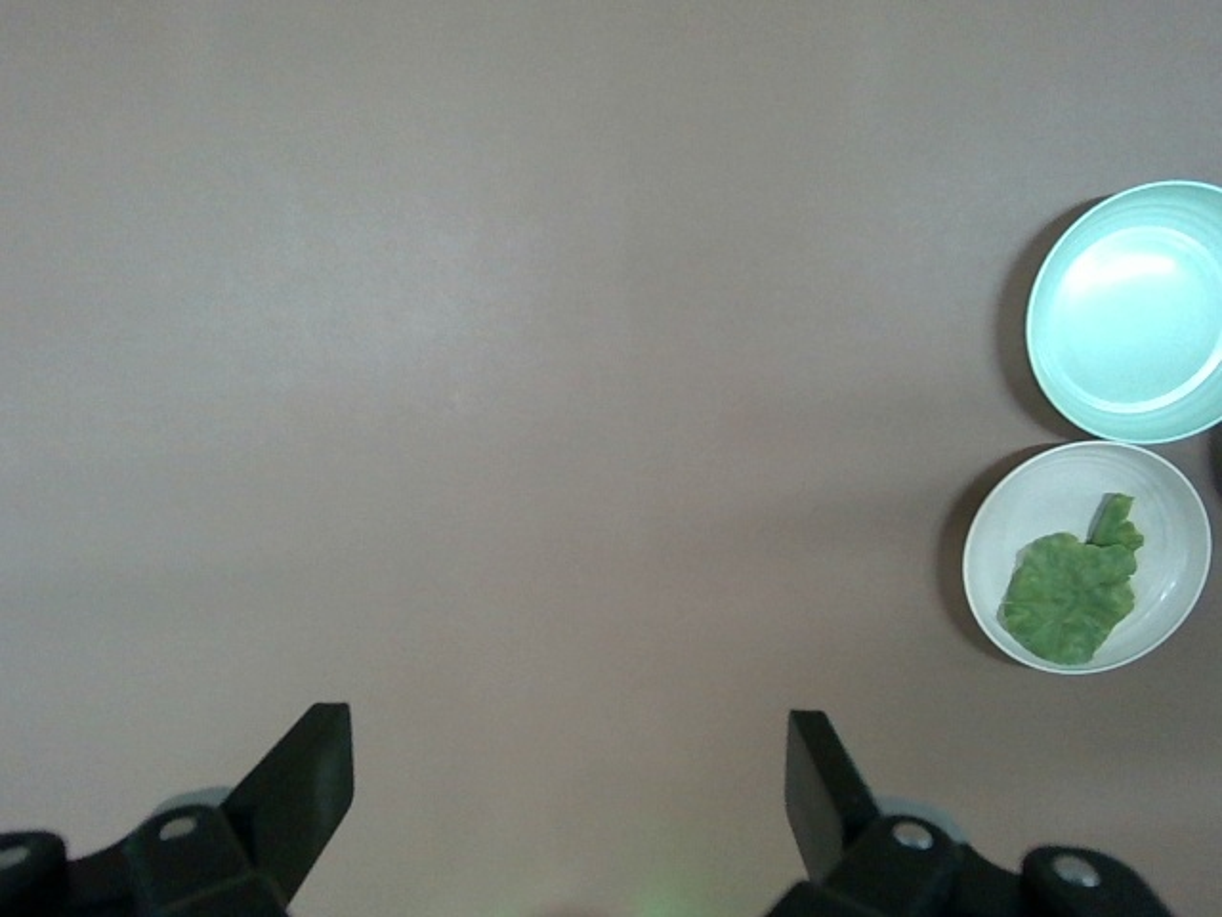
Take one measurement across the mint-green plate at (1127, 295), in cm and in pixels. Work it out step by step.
True size ≈ 19.0 cm
Opposite edges: (1124, 191), (1124, 440)
Size in pixels = 440 − 191 = 249 px
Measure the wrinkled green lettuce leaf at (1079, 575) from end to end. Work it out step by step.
True size ≈ 13.4 cm
Opposite edges: (1022, 645), (1127, 519)
Size in pixels = √((1127 − 1022)² + (645 − 519)²) = 164 px
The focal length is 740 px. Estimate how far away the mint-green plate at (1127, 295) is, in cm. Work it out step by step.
Depth = focal length × true size ÷ size in pixels = 740 × 19.0 ÷ 249 = 56.5 cm
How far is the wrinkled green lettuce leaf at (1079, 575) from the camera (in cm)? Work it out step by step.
Depth = focal length × true size ÷ size in pixels = 740 × 13.4 ÷ 164 = 60.5 cm
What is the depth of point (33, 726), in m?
0.680
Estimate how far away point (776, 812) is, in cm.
67.3
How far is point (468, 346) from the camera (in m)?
0.608
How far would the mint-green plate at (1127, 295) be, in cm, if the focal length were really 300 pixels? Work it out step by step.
Depth = focal length × true size ÷ size in pixels = 300 × 19.0 ÷ 249 = 22.9 cm
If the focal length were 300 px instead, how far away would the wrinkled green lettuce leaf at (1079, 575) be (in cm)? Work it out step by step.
Depth = focal length × true size ÷ size in pixels = 300 × 13.4 ÷ 164 = 24.5 cm
